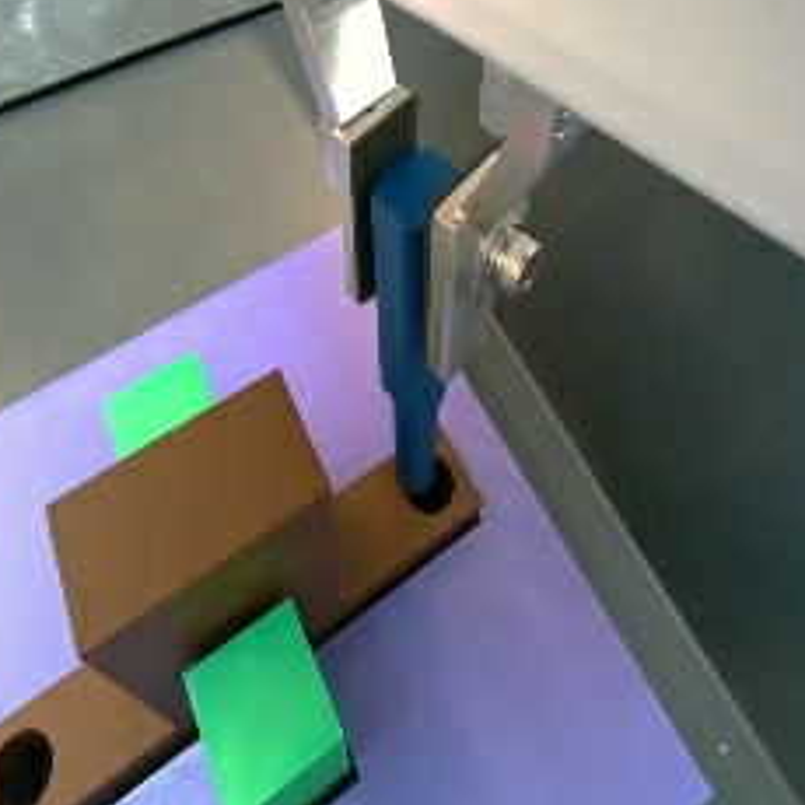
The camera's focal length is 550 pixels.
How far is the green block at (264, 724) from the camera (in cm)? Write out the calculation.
Actual size ≈ 2.9 cm
Edge pixels: (209, 746), (326, 700)
Apparent size = √((326 − 209)² + (746 − 700)²) = 126 px
Distance = focal length × actual size / apparent size = 550 × 2.9 / 126 = 12.7 cm
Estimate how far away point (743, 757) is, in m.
0.231
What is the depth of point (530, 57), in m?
0.075
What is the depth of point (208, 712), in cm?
13.2
